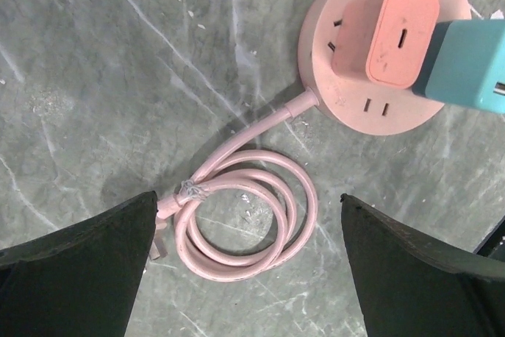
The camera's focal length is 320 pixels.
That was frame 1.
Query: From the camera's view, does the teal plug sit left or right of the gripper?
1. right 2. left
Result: 1
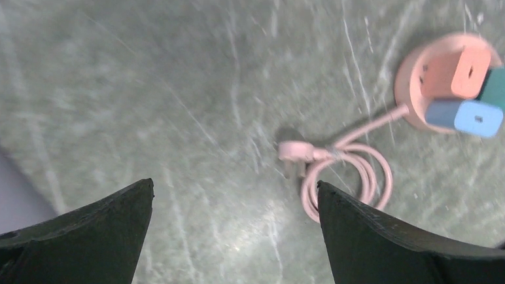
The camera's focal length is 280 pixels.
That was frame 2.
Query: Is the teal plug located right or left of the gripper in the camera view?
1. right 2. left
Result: 1
